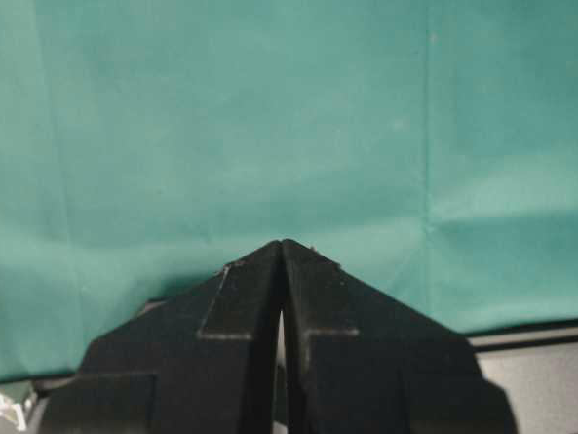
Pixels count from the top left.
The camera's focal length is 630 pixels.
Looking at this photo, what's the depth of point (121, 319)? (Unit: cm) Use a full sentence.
Relative to the camera, point (121, 319) sits at a depth of 34.3 cm.
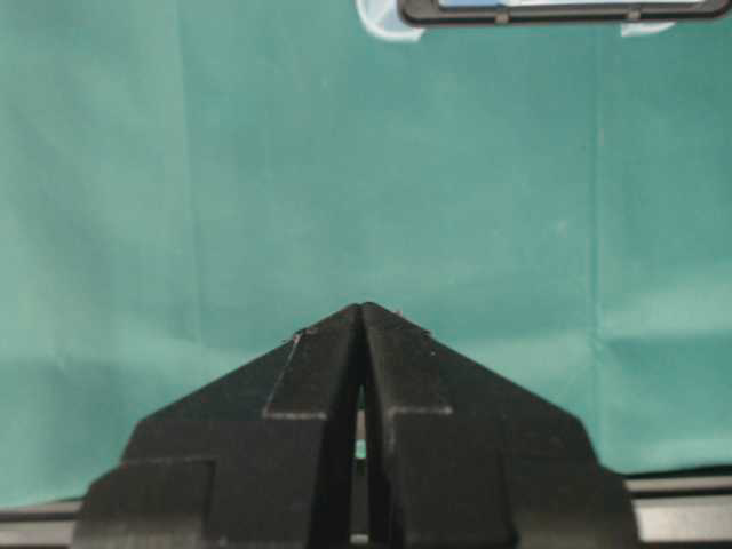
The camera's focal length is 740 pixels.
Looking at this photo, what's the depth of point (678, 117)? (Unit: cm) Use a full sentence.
Relative to the camera, point (678, 117) sits at a depth of 40.2 cm.
